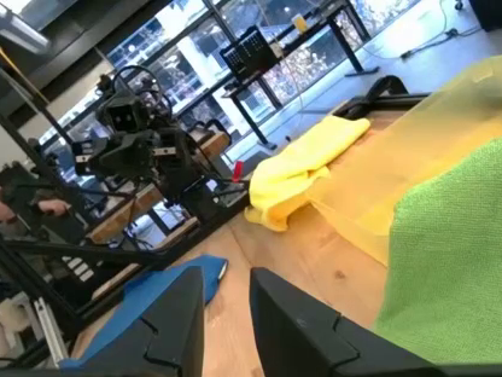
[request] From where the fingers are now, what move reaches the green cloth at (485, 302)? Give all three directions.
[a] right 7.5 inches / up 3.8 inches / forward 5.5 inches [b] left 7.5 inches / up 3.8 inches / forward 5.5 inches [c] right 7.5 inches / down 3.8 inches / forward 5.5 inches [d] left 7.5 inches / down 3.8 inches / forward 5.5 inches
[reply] [c] right 7.5 inches / down 3.8 inches / forward 5.5 inches
